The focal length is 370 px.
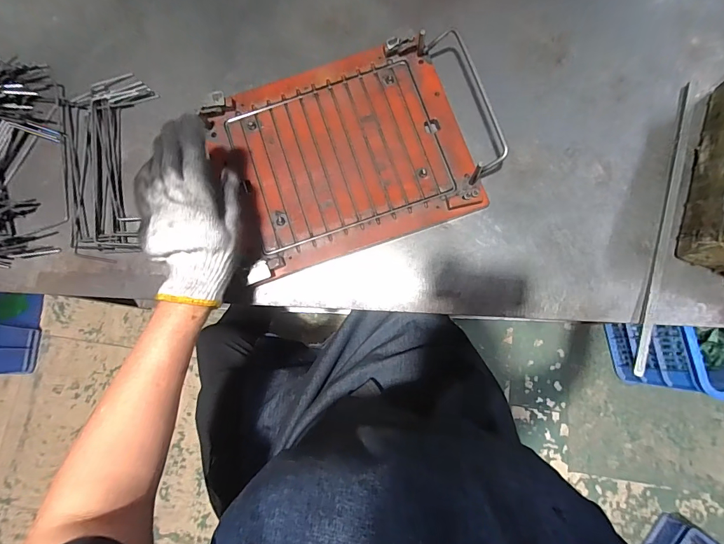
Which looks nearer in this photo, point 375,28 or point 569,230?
point 569,230

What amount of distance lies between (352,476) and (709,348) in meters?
1.219

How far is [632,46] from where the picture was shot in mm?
474

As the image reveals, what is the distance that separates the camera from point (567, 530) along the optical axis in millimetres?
213

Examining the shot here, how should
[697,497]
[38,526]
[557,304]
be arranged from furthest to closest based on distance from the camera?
[697,497]
[557,304]
[38,526]

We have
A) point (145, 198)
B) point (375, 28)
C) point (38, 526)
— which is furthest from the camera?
point (375, 28)

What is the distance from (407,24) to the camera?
492 mm

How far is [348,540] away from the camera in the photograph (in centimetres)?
20.6

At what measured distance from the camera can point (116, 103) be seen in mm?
491

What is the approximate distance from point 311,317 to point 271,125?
0.750m

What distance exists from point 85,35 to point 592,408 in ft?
4.482

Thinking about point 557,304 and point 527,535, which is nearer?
point 527,535

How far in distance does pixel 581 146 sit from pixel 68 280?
0.666m

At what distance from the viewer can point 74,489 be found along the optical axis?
0.265 m

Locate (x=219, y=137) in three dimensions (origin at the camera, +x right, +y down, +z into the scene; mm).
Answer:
(-180, -169, 471)

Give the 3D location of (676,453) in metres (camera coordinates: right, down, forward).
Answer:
(0.861, 0.499, 1.009)

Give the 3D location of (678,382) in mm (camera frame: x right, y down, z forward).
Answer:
(718, 250, 837)

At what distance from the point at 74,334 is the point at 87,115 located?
3.204 ft

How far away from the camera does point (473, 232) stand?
1.465ft

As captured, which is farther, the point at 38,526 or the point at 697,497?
the point at 697,497

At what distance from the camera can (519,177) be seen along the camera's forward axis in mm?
453

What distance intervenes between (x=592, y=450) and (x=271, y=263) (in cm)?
108.4

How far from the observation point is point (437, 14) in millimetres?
492
